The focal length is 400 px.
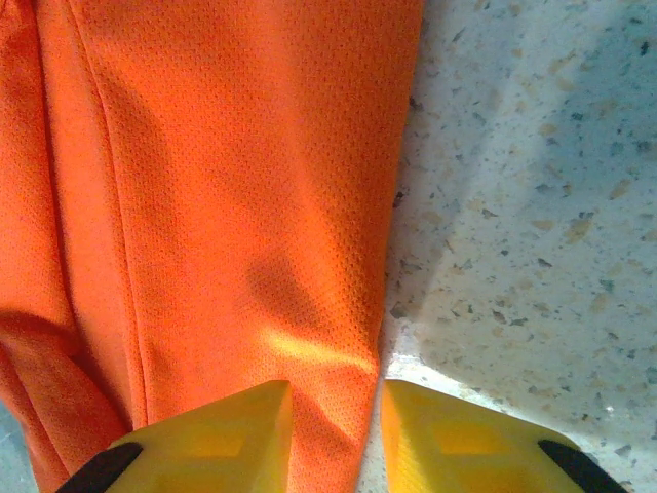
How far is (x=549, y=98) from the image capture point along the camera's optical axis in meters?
0.07

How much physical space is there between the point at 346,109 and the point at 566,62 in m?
0.04

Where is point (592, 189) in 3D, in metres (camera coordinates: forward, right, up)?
(0.070, 0.047, 0.011)

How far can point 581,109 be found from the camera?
68mm

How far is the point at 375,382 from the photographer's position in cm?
10.6

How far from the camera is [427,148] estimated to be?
0.08 m

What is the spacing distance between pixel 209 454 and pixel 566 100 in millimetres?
84

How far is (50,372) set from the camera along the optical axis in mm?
179

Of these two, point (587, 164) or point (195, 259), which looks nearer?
point (587, 164)

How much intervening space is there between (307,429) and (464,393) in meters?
0.05

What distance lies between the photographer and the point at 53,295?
0.561 feet

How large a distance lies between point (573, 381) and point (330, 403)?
0.06 m

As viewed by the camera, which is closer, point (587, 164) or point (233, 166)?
point (587, 164)

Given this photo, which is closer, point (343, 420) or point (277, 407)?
point (277, 407)

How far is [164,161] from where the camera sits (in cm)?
11.7

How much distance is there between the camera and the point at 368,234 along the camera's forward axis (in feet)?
0.30

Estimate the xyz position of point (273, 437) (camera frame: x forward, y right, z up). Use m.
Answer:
(0.071, -0.010, -0.033)
